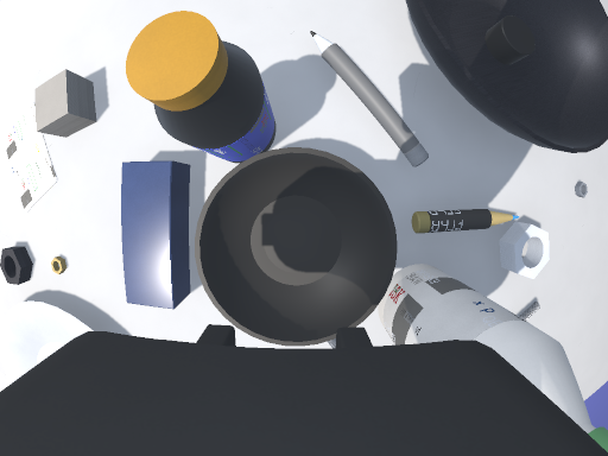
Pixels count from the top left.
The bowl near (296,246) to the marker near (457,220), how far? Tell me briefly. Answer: Looks like 11.1 cm.
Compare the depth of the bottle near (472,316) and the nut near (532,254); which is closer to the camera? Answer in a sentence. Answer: It looks like the bottle is nearer.
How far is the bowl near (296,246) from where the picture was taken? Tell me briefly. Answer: Around 20.1 cm.
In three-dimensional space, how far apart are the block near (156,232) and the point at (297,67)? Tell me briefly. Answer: roughly 14.1 cm
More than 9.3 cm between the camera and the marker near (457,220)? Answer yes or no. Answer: yes
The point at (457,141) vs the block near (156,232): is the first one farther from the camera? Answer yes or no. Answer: yes
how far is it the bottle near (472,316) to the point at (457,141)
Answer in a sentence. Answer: My estimate is 13.5 cm.
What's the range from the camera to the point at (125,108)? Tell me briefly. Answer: Maybe 19.0 cm.
